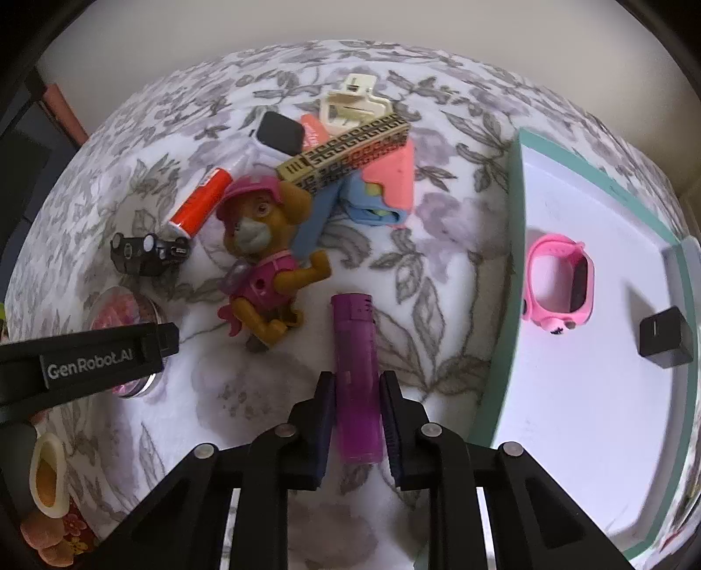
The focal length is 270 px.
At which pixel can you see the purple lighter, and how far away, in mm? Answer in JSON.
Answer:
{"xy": [355, 373], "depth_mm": 118}

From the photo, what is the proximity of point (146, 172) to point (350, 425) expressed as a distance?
12.01 inches

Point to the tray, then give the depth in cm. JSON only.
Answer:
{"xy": [517, 228], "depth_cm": 12.4}

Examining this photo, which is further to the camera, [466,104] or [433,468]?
[466,104]

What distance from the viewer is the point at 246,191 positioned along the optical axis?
10.2cm

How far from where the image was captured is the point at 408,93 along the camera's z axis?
0.651ft

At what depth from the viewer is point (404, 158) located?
144mm

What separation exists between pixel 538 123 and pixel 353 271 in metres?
0.268

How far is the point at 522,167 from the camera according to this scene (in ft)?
0.410

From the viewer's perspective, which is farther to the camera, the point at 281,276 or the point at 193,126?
the point at 193,126

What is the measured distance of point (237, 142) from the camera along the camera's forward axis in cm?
19.0

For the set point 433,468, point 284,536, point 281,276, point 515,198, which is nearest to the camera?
point 284,536

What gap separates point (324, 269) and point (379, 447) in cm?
8.2

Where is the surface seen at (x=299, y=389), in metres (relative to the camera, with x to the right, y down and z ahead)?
(-0.027, 0.039, 0.127)

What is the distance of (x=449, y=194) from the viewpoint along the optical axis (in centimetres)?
15.7

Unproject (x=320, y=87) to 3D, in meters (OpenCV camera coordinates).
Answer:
(-0.036, -0.229, 0.209)

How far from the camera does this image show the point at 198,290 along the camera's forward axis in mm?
147

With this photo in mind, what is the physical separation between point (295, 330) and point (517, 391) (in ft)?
0.394

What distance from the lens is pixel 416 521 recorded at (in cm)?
10.2
